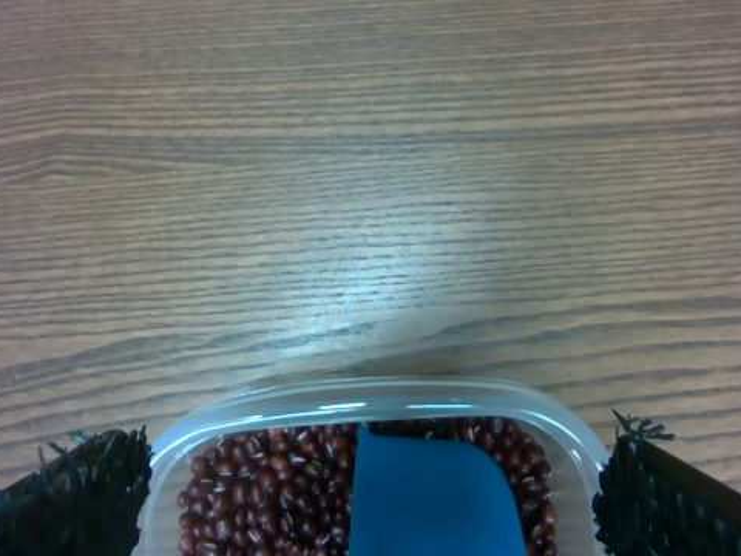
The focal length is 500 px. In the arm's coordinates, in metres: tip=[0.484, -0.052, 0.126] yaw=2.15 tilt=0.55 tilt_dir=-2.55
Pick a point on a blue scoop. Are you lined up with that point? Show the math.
Blue scoop: pixel (433, 494)
Spot straight below the gripper: (383, 413)
Offset right in the image ≈ 0.015 m
Offset up in the image ≈ -0.023 m
Image right, in the arm's axes = (cos(yaw), sin(yaw)) = (cos(2.15), sin(2.15)) = (-0.547, 0.837)
Image up, in the arm's axes = (-sin(yaw), cos(yaw)) = (-0.837, -0.547)
Move = offset right * image right + offset up * image up = 0.015 * (-0.547, 0.837) + (-0.023) * (-0.837, -0.547) = (0.011, 0.025) m
Goal = tip + move = (0.484, -0.052) + (0.011, 0.025) = (0.495, -0.027) m
Length of the move = sqrt(0.011^2 + 0.025^2) = 0.027 m
Lined up (within 0.02 m)? 0.027 >= 0.02, so no
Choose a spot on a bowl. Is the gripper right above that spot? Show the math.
Bowl: pixel (352, 400)
Spot straight below the gripper: (383, 413)
Offset right in the image ≈ -0.009 m
Offset up in the image ≈ 0.004 m
Image right, in the arm's axes = (cos(yaw), sin(yaw)) = (cos(2.15), sin(2.15)) = (-0.547, 0.837)
Image up, in the arm's axes = (-sin(yaw), cos(yaw)) = (-0.837, -0.547)
Move = offset right * image right + offset up * image up = -0.009 * (-0.547, 0.837) + 0.004 * (-0.837, -0.547) = (0.002, -0.010) m
Goal = tip + move = (0.484, -0.052) + (0.002, -0.010) = (0.486, -0.062) m
Length of the move = sqrt(0.002^2 + (-0.010)^2) = 0.010 m
Lined up (within 0.02 m)? 0.010 < 0.02, so yes
